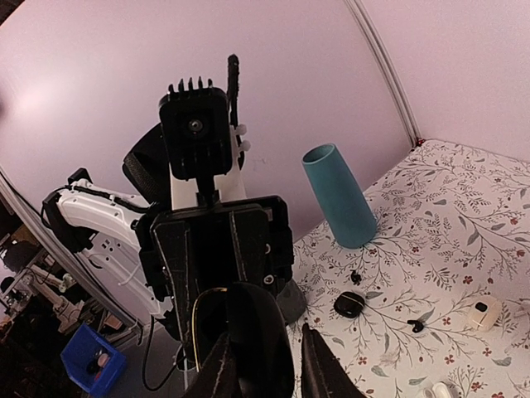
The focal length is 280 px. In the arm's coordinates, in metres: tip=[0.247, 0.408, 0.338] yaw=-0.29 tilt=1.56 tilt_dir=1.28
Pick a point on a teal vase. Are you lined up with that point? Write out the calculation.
Teal vase: at (339, 195)
Where the gripper would land if lowered straight down: (270, 341)
Error right in the image ≈ 0.051 m
Error up in the image ≈ 0.403 m
Image right, in the arm's axes = (cos(yaw), sin(yaw)) = (cos(-0.29), sin(-0.29)) = (0.958, -0.286)
Image up, in the arm's axes = (-sin(yaw), cos(yaw)) = (0.286, 0.958)
Move = error right · image right + error up · image up = 0.051 · (0.958, -0.286) + 0.403 · (0.286, 0.958) = (0.164, 0.371) m
New position = tip + move = (0.247, 0.408) + (0.164, 0.371) = (0.411, 0.779) m
Distance to move = √(0.164² + 0.371²) = 0.406 m
Lined up (within 0.02 m)? 0.406 ≥ 0.02, so no
